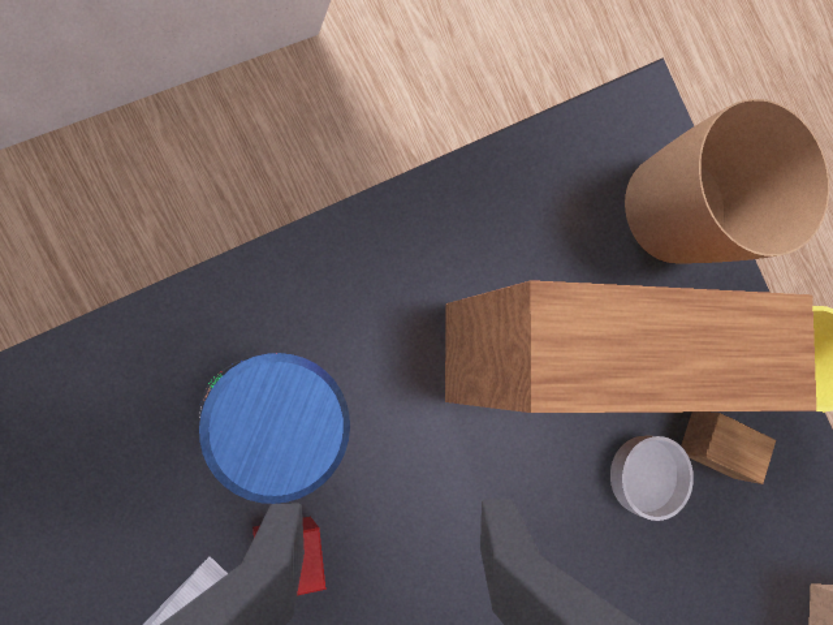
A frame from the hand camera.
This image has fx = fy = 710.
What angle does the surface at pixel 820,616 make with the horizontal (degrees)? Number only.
90

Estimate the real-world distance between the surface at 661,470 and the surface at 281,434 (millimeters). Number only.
306

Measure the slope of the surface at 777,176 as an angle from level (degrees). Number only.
85

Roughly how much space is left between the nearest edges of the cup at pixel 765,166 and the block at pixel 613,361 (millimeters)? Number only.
28

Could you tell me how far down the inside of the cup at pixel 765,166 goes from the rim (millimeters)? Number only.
85

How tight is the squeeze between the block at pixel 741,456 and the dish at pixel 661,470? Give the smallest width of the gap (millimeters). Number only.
4

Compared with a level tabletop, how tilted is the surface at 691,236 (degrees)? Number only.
85

